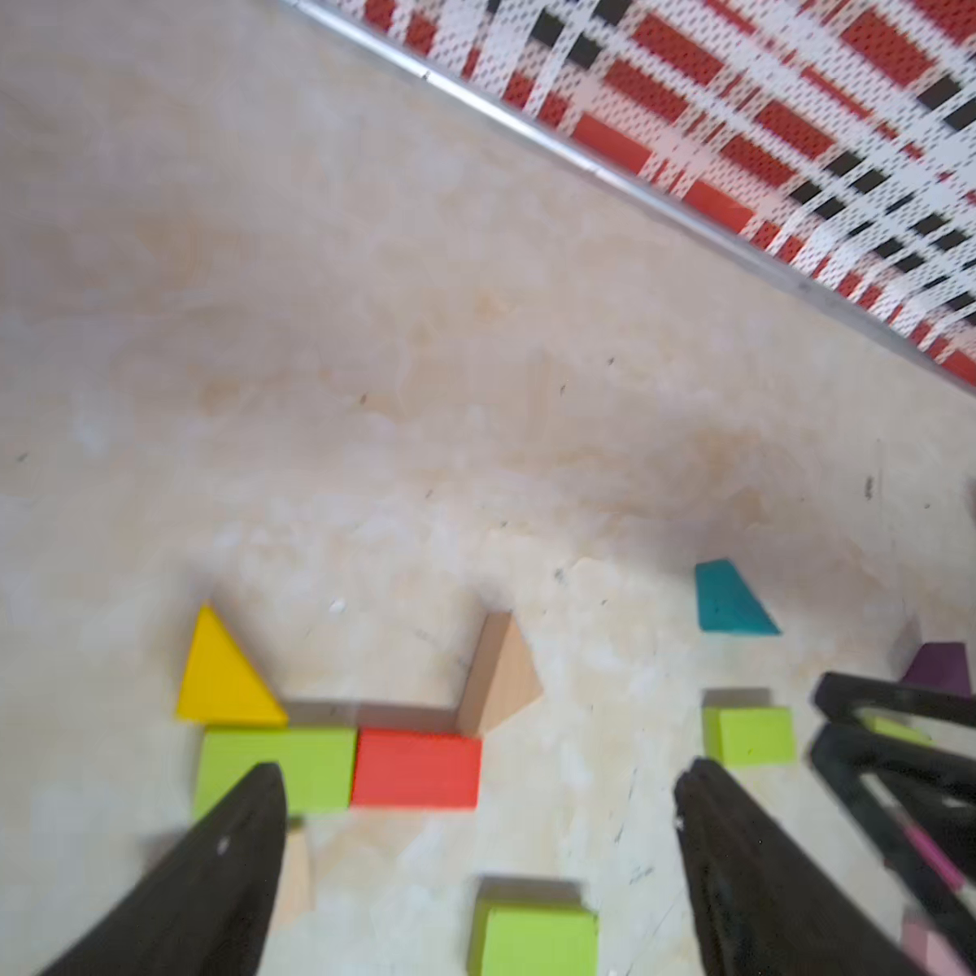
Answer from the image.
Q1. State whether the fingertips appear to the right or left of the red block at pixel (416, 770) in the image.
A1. Right

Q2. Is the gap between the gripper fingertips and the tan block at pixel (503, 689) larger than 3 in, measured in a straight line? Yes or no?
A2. Yes

